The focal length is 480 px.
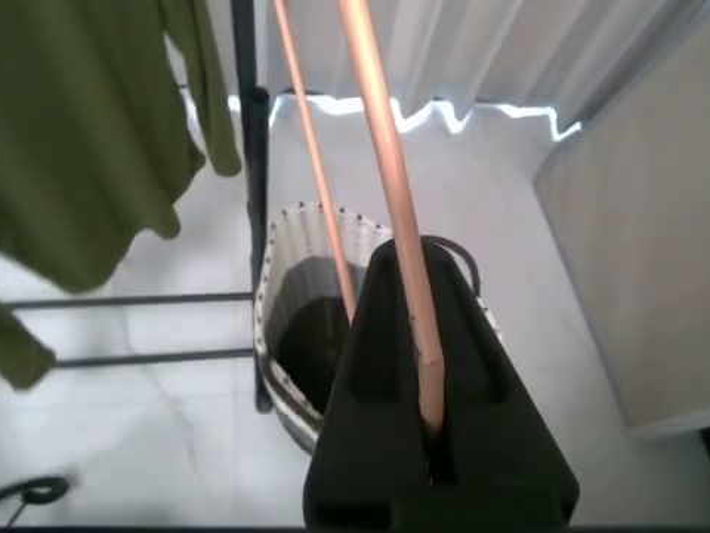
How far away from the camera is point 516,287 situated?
1378mm

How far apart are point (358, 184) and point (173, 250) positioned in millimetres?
557

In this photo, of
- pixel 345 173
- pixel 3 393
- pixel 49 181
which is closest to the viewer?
pixel 49 181

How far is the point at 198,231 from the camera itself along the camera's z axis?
1281 millimetres

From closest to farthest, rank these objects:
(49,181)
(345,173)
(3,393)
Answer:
(49,181), (3,393), (345,173)

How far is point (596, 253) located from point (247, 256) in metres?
0.965

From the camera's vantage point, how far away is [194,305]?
3.881ft

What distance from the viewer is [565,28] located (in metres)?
1.319

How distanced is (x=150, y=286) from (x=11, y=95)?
791 millimetres

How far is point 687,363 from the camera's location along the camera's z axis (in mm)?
1071

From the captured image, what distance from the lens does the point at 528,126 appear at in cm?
171.0

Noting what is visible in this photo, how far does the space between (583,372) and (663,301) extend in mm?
286

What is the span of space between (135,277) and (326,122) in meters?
0.746

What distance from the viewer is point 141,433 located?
104.6cm

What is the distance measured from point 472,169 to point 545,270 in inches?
15.87

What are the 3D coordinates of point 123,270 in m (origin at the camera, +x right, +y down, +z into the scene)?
(-0.575, 0.009, 1.200)

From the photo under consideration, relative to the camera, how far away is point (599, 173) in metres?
1.311

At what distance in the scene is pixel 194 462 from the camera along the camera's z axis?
1038 mm

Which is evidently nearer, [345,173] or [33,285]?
[33,285]

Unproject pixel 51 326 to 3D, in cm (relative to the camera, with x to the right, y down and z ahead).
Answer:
(-70.1, 13.8, 111.2)

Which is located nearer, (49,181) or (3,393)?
(49,181)

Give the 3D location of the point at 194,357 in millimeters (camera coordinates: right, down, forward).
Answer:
(-375, 212, 1126)

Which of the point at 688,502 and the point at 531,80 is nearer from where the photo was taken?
the point at 688,502
